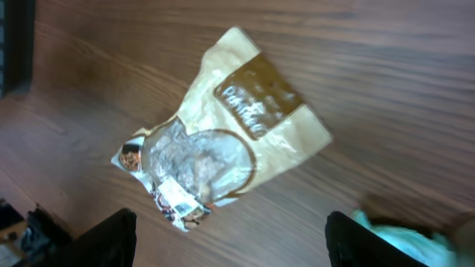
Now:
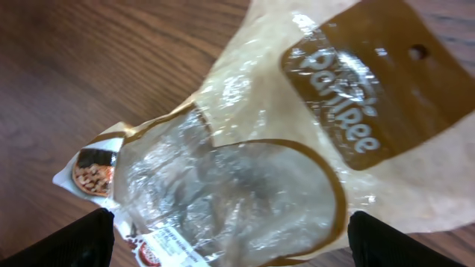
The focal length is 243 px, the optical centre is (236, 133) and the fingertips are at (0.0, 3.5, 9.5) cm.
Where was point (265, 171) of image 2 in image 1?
[213, 145]
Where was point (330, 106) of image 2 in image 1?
[237, 111]
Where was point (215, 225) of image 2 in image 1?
[194, 176]
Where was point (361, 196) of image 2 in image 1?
[260, 153]
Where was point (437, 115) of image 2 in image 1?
[282, 111]
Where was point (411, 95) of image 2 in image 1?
[270, 103]
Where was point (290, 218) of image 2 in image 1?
[229, 169]
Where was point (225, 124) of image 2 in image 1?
[191, 123]
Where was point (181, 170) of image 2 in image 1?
[173, 148]
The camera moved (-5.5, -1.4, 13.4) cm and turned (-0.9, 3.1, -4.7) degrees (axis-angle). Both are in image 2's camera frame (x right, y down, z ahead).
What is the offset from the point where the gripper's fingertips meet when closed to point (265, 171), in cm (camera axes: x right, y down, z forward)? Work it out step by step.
Same point in image 1: (213, 145)
Lens distortion: small
Corrected for the turn = (213, 145) rotated by (0.9, -3.1, 4.7) degrees = (199, 139)
Shift in x = 199 - 265 = -66 px
Pixels from centre = 199 - 236 = -37 px
Depth = (focal length * move right - pixels from centre * move ahead) / shift = (243 * (-5.5) - (-37) * 13.4) / (-66) = (-1336.5 - (-495.8)) / (-66) = -840.7 / (-66) = 12.7 cm
Right of the camera = (x - centre x) * depth / focal length = (265 - 236) * 12.7 / 243 = 1.5 cm
Down from the camera = (y - centre y) * depth / focal length = (171 - 133) * 12.7 / 243 = 2.0 cm
From the fingertips = (right, down, depth) - fingertips = (1.5, 2.0, 12.7) - (0.0, 3.5, 9.5) = (1.5, -1.5, 3.2) cm
Between the fingers? no
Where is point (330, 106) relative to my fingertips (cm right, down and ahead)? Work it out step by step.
Same point in image 1: (237, 111)
Lens distortion: small
Corrected for the turn = (237, 111) rotated by (0.9, -3.1, 4.7) degrees = (226, 107)
Shift in x = 226 - 330 = -104 px
Pixels from centre = 226 - 236 = -10 px
Depth = (focal length * move right - pixels from centre * move ahead) / shift = (243 * (-5.5) - (-10) * 13.4) / (-104) = (-1336.5 - (-134)) / (-104) = -1202.5 / (-104) = 11.6 cm
Right of the camera = (x - centre x) * depth / focal length = (330 - 236) * 11.6 / 243 = 4.5 cm
Down from the camera = (y - centre y) * depth / focal length = (106 - 133) * 11.6 / 243 = -1.3 cm
From the fingertips = (right, down, depth) - fingertips = (4.5, -1.3, 11.6) - (0.0, 3.5, 9.5) = (4.5, -4.8, 2.1) cm
Between the fingers? no
